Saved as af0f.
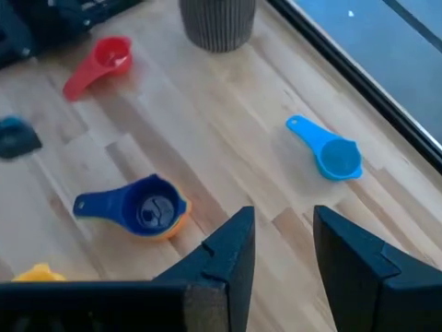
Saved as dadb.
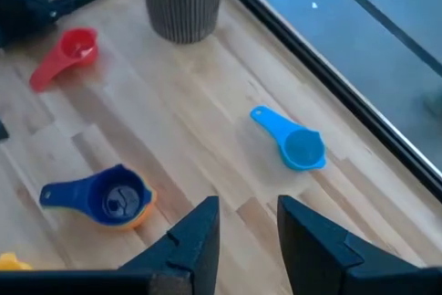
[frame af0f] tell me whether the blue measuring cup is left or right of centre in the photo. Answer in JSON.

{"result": "left"}

